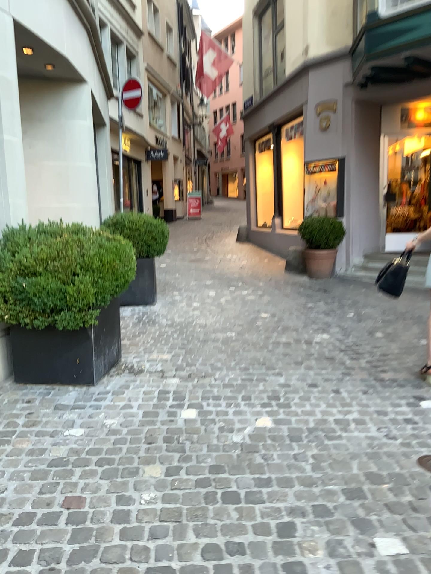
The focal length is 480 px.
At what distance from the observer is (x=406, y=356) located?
13.2 feet

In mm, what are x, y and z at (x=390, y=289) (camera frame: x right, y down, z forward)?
(1257, 61, 3402)

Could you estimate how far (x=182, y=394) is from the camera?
321 centimetres

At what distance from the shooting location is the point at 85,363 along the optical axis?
3330mm

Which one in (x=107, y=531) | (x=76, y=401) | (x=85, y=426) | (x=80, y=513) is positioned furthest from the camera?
(x=76, y=401)

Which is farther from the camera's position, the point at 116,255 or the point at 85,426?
the point at 116,255

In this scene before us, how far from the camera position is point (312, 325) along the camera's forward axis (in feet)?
16.3

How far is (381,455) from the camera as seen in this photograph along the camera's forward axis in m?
2.44

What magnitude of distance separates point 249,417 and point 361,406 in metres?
0.75

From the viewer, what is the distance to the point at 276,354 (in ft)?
13.3

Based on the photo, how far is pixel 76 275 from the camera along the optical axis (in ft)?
10.3

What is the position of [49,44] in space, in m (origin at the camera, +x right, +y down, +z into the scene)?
(-1.50, -2.15, 4.33)

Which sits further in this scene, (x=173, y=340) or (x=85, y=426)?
(x=173, y=340)

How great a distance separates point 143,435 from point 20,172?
7.45ft

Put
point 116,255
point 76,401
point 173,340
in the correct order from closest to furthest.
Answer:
point 76,401, point 116,255, point 173,340

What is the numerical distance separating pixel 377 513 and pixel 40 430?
181 centimetres

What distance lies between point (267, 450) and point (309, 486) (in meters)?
0.36

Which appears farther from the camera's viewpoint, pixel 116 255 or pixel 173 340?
pixel 173 340

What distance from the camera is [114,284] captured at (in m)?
3.31

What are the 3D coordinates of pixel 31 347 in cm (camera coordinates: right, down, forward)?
(-130, 47, 338)

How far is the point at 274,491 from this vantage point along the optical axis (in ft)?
7.04

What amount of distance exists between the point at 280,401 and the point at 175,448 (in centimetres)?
88

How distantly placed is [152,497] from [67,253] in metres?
1.71
